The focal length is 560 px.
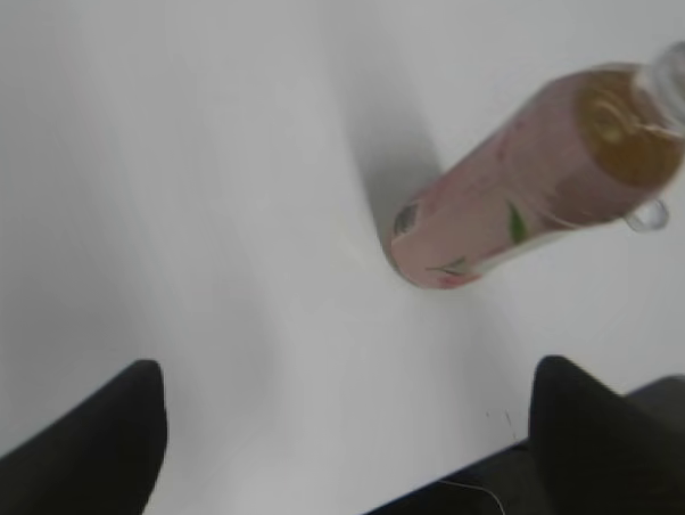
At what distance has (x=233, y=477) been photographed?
29.0cm

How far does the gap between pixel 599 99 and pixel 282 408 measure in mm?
213

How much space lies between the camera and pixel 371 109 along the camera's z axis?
0.36 meters

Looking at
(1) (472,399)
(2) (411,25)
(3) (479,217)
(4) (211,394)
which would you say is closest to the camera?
(3) (479,217)

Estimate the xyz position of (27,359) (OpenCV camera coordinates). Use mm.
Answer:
(-154, 50, 278)

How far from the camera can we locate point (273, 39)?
1.173 ft

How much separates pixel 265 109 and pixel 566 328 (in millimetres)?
236

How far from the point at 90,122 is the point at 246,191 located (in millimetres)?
94

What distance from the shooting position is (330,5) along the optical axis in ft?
1.23

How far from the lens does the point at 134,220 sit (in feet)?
1.00

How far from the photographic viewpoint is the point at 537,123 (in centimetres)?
20.4

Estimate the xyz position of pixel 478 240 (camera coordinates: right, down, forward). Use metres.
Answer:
(0.063, -0.008, 0.262)

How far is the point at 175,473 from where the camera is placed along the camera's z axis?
28.3 cm

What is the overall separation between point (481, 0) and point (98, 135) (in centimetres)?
29.2

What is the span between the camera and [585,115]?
0.629 ft

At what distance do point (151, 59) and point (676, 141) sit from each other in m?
0.28

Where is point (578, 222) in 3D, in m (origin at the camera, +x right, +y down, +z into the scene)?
(0.090, -0.013, 0.215)

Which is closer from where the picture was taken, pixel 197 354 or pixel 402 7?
pixel 197 354

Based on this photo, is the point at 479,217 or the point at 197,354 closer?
the point at 479,217

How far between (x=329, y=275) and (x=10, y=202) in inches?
6.84

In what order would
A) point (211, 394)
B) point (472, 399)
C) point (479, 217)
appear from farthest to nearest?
point (472, 399)
point (211, 394)
point (479, 217)

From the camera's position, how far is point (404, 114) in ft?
1.22

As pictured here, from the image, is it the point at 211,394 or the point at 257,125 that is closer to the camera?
the point at 211,394
